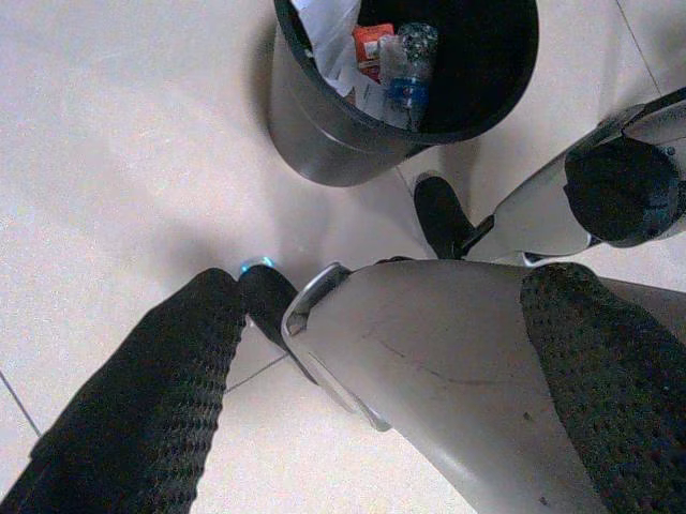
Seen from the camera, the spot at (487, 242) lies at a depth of 545 mm.
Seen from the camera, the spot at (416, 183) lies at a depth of 658 mm.
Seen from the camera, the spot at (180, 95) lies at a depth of 555 mm.
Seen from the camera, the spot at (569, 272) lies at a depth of 93 mm.
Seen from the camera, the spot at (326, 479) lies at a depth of 571 mm.
